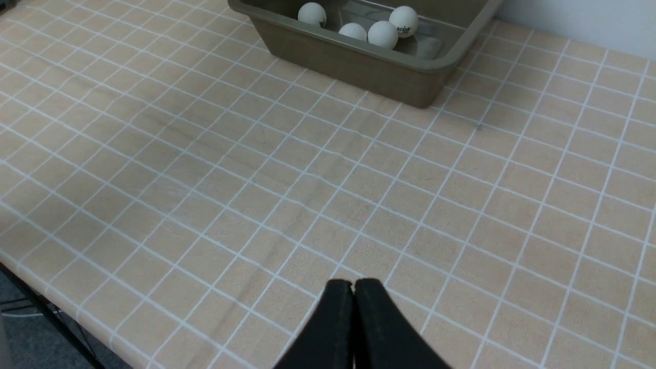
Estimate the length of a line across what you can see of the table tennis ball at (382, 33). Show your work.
Physical span ≈ 3.9 cm
Opposite edges: (369, 29), (397, 38)
Apparent span = sqrt((397 - 369)^2 + (38 - 29)^2) = 29 px
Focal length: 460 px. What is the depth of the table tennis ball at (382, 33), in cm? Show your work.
Distance = focal length * physical span / apparent span = 460 * 3.9 / 29 = 61.9 cm
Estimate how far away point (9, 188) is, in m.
0.539
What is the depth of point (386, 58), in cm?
49.2
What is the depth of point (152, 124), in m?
0.584
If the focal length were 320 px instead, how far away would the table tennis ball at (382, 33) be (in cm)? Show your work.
Distance = focal length * physical span / apparent span = 320 * 3.9 / 29 = 43.0 cm
